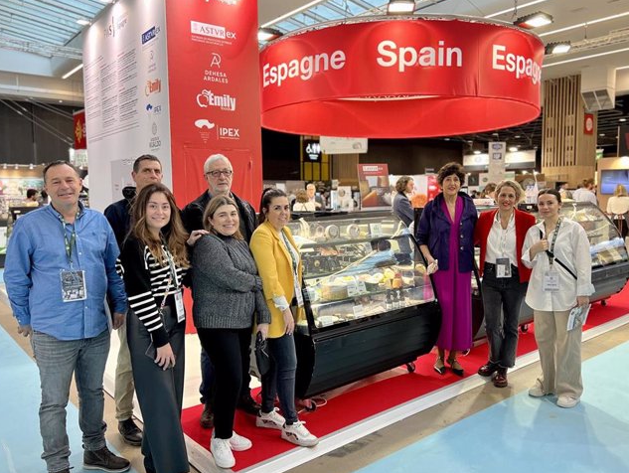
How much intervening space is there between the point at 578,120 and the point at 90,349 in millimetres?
15021

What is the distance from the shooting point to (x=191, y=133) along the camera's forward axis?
4709 mm

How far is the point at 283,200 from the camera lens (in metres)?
2.58

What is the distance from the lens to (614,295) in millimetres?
6281

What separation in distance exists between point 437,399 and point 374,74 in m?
2.37

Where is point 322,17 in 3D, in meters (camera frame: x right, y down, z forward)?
(0.16, -4.59, 9.88)

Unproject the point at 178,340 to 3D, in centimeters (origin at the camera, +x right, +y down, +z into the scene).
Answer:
(-65, 49, 224)

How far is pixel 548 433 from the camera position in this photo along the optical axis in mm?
2843

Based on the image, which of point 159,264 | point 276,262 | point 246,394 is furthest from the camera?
point 246,394

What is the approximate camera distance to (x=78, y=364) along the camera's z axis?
7.59 feet

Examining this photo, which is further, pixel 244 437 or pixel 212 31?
pixel 212 31

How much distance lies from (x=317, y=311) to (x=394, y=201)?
3.10 meters

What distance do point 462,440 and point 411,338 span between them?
805mm

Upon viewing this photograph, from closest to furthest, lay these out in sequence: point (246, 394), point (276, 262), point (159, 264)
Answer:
point (159, 264)
point (276, 262)
point (246, 394)

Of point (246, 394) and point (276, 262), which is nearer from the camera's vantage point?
point (276, 262)

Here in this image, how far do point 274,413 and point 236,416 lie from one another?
1.05 ft

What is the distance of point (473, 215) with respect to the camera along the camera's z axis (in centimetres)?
352

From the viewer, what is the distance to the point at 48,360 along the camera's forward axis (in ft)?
7.03

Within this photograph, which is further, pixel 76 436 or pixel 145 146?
pixel 145 146

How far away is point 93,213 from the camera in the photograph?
2307 millimetres

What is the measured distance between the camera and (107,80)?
5.79 m

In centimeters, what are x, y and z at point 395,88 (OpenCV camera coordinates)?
(61, -111, 355)

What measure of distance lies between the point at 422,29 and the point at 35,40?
38.5 ft
